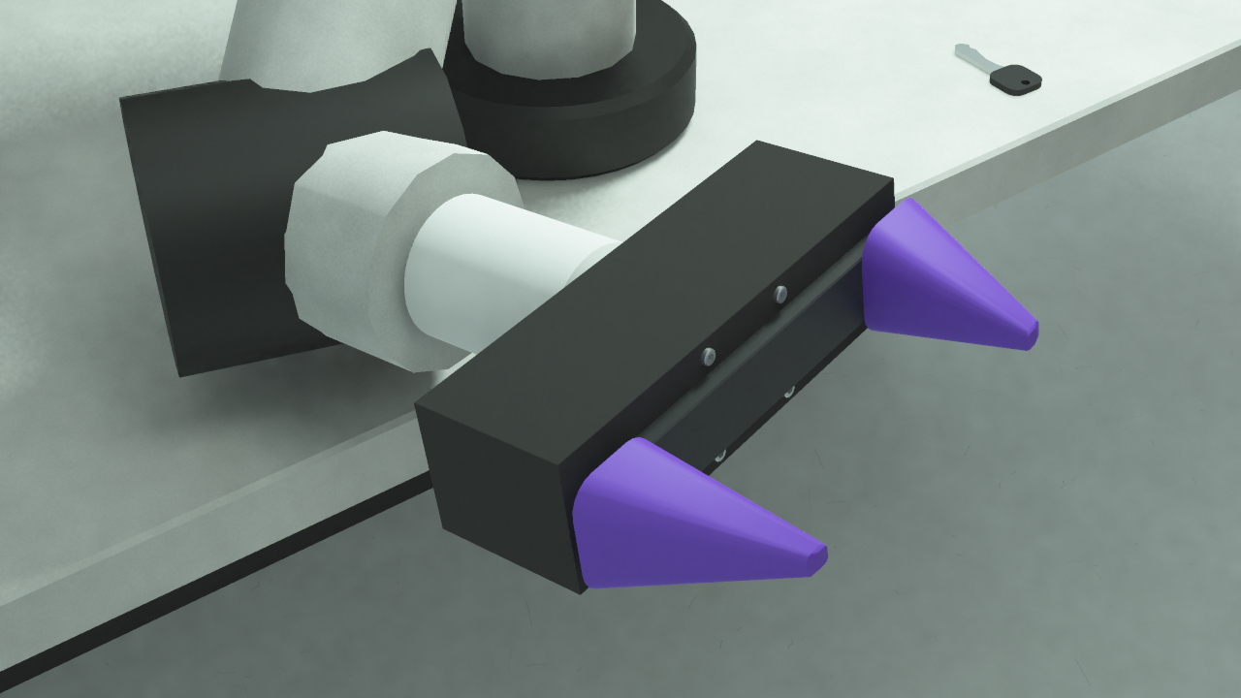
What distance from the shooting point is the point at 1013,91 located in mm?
800

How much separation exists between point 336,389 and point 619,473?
0.706 ft

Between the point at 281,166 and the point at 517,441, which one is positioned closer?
the point at 517,441

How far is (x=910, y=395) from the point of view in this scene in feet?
6.097

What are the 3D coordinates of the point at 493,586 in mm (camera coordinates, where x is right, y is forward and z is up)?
(-115, 1649, -216)

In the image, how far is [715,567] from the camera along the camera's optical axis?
451 millimetres

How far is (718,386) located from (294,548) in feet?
4.094

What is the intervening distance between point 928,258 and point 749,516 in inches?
4.53

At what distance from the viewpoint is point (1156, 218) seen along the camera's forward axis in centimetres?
210.6

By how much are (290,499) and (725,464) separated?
1180mm

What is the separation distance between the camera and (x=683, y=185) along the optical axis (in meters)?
0.746

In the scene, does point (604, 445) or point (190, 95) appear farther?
point (190, 95)

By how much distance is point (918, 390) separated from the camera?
1864 millimetres

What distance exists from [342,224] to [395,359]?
46mm

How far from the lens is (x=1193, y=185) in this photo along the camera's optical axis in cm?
215.9

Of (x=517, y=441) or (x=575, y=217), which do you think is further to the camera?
(x=575, y=217)

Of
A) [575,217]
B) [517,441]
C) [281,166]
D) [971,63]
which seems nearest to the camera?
[517,441]

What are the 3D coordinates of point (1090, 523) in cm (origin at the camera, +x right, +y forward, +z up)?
(44.1, 170.8, -16.4)

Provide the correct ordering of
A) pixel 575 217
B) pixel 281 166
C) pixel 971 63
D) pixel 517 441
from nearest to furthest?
pixel 517 441, pixel 281 166, pixel 575 217, pixel 971 63

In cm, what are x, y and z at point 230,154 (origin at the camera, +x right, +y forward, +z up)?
(-12.2, 56.8, 6.1)

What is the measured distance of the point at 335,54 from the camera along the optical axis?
589 mm

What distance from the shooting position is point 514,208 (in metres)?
0.558

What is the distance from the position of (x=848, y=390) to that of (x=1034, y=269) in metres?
0.309
